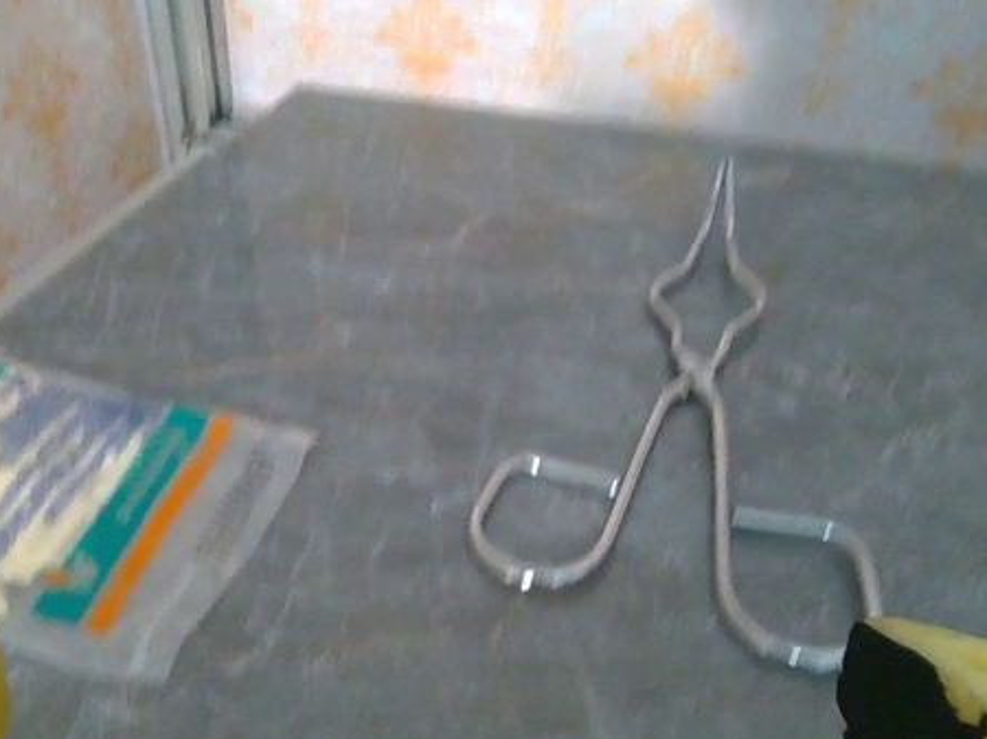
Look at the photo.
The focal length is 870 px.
Input: If the end effector travels 9in straight along where it's pointed, does it stop short of the teal-orange packet at <36, 492>? Reply YES or NO.
Output: NO.
Input: My fingers vs the teal-orange packet at <36, 492>: how far apart, left to right, in inches? Tell me briefly.
Output: Roughly 4.2in to the left.
